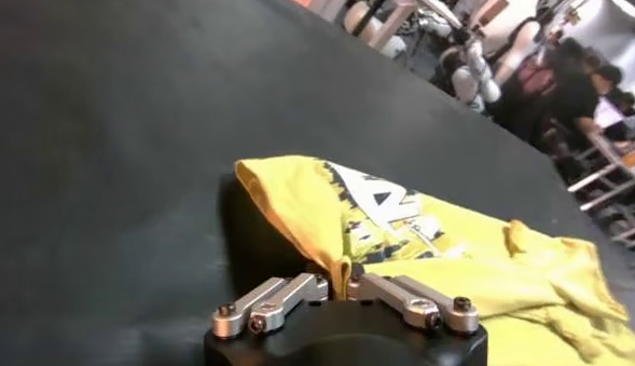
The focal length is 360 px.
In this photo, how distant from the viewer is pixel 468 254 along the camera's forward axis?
14.27 inches

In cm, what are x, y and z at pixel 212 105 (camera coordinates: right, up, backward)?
(-8.4, 6.2, -28.3)

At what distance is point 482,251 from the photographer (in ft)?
1.245

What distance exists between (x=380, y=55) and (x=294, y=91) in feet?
0.958

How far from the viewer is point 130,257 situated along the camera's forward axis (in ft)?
0.585

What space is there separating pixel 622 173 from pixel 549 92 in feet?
3.827

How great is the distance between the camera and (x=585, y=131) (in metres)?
3.148

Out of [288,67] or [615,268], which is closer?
[288,67]

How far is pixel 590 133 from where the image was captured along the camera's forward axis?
10.267 feet

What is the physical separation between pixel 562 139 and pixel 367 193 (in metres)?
3.713

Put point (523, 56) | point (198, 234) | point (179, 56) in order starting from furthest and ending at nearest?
point (523, 56) → point (179, 56) → point (198, 234)

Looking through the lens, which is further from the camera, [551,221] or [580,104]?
[580,104]

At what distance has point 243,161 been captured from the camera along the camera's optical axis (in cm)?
23.9

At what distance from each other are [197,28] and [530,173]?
0.716 meters

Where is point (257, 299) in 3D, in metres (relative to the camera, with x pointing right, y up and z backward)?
(-0.030, -0.058, -0.177)

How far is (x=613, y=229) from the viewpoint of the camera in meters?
4.101

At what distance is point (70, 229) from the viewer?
6.67 inches
